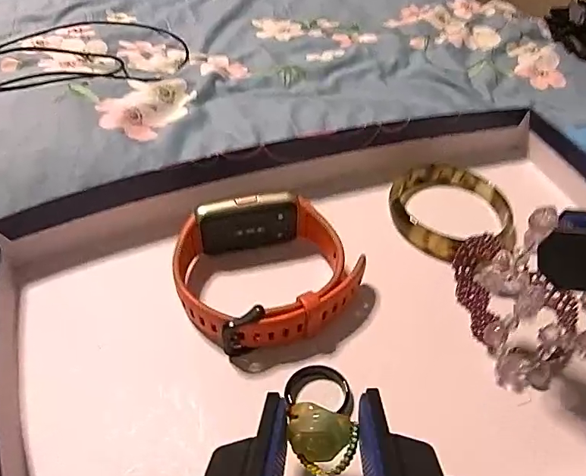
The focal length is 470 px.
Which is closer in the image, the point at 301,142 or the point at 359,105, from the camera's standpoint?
the point at 301,142

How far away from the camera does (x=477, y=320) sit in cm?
17.2

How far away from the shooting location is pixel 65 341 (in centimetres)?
16.5

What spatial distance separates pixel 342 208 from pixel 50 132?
30.2 centimetres

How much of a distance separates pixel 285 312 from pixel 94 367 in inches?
2.96

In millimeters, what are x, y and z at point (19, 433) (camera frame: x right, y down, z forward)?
(-99, 66, 135)

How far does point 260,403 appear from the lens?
15.0 centimetres

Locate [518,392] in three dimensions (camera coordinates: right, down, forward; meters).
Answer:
(0.083, 0.056, 0.151)

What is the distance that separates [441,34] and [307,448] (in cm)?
73.2

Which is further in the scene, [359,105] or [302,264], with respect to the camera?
[359,105]

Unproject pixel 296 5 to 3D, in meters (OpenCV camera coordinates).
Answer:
(0.000, -0.453, 0.829)

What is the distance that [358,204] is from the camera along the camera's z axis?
223mm

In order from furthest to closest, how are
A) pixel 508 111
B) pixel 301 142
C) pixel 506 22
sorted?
pixel 506 22, pixel 508 111, pixel 301 142

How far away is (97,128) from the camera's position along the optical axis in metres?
0.393

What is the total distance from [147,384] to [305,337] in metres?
0.060

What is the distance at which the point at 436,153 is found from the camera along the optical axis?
0.788 ft

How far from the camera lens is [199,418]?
14.5 cm

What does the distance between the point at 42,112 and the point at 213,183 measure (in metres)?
0.294

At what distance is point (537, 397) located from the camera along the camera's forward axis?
14.9cm

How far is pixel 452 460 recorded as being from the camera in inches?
5.28

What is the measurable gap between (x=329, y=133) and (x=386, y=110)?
0.874ft

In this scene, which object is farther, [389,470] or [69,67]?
[69,67]

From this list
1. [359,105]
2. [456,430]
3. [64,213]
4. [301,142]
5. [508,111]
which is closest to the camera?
[456,430]
